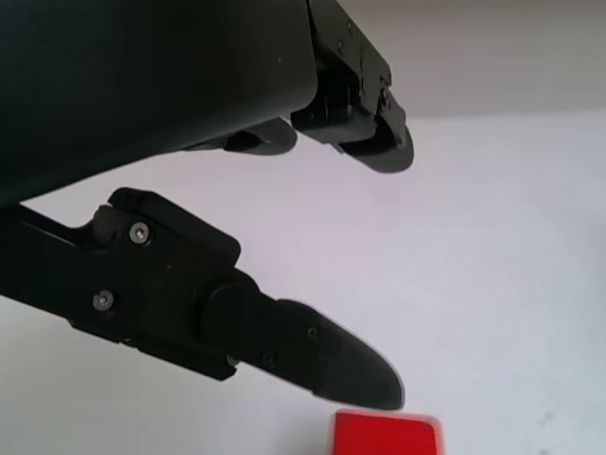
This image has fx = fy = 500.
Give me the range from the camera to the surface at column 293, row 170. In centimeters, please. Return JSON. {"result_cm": 45.5}
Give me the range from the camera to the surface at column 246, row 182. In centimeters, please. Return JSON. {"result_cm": 44.2}
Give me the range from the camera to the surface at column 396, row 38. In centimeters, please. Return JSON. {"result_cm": 54.6}
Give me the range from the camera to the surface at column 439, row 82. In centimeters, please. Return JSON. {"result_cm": 53.7}
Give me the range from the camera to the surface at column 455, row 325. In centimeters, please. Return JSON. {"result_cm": 31.6}
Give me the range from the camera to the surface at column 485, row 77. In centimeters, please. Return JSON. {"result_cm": 53.5}
